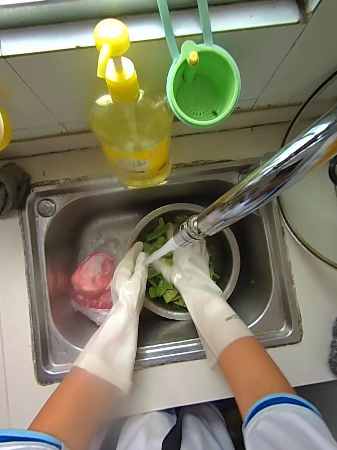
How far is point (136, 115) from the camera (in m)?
0.281
